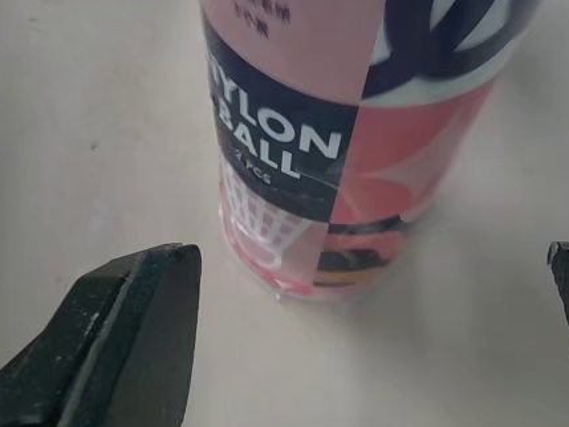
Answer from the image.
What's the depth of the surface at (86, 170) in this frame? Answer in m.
0.184 m
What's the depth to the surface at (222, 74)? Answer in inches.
3.8 in
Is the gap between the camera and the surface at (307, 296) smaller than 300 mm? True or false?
True
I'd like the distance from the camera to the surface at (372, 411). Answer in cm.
14.9 cm
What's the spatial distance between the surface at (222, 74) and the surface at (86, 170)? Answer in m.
0.105 m
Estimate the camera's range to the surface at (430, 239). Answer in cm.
17.4 cm
